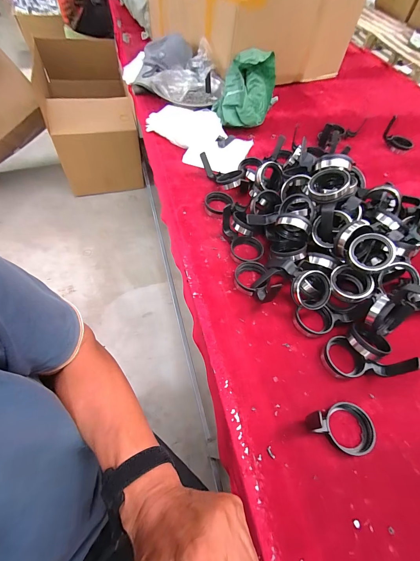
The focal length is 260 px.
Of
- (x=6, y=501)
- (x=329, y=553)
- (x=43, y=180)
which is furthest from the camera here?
(x=43, y=180)

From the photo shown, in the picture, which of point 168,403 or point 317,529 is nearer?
point 317,529

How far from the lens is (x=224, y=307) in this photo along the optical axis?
485mm

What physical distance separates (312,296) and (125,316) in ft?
3.088

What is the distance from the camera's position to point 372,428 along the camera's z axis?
370 mm

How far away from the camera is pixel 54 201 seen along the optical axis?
1.497 metres

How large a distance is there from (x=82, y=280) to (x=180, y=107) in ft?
2.892

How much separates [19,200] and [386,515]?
1.874m

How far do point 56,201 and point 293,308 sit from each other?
1.533 m

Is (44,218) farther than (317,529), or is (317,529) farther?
(44,218)

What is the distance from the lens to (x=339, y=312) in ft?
1.589

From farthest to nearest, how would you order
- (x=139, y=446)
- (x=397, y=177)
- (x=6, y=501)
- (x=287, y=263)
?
1. (x=397, y=177)
2. (x=287, y=263)
3. (x=139, y=446)
4. (x=6, y=501)

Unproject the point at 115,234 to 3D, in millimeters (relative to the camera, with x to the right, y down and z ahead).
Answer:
(-538, -247, 1477)

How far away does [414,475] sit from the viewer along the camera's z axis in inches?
14.24

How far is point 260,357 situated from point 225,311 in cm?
10.2

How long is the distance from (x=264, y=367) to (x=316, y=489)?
17.7cm

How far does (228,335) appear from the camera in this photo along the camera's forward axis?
0.455 metres

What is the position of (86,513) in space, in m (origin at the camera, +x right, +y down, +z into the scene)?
(-0.164, 0.310, 0.318)

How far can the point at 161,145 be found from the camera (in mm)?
771

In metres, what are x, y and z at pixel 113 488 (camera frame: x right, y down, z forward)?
(-0.096, 0.206, 0.239)

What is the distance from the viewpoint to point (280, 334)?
0.465m

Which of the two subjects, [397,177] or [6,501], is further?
[397,177]

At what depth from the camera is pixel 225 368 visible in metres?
0.422
